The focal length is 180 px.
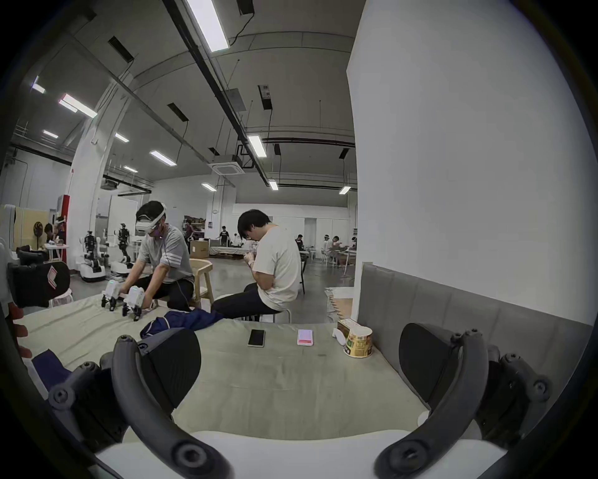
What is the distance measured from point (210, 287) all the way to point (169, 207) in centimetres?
937.7

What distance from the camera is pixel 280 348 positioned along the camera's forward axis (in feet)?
2.32

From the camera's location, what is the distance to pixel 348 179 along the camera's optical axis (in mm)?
9217

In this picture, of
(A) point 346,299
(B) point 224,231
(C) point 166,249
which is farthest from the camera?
(B) point 224,231

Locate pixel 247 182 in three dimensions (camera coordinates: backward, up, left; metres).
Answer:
(-8.670, 3.004, 2.698)

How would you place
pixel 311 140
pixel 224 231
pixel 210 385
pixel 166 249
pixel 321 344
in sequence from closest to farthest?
pixel 210 385 → pixel 321 344 → pixel 166 249 → pixel 311 140 → pixel 224 231

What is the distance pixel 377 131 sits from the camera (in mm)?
979

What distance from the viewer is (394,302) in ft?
1.99

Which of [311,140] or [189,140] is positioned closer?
[311,140]

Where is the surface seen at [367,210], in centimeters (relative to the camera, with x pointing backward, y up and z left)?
(-123.2, 21.6, -50.0)

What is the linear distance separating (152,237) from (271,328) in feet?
3.79

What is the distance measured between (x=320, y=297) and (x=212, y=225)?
7.41 m

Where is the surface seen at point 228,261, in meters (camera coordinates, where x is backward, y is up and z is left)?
(-7.325, -0.933, 3.081)

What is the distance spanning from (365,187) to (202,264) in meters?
1.68

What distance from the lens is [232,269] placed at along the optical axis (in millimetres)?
5692

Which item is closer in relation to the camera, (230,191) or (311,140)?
(311,140)

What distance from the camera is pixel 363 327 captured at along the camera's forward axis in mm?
719

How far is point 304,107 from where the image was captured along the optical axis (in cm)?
485.5

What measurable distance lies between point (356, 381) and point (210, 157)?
1017.0cm

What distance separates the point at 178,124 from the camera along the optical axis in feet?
16.29

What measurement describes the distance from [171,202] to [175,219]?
3.386 ft

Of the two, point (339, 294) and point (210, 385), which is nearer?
point (210, 385)

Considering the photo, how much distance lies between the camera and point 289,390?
0.44 metres
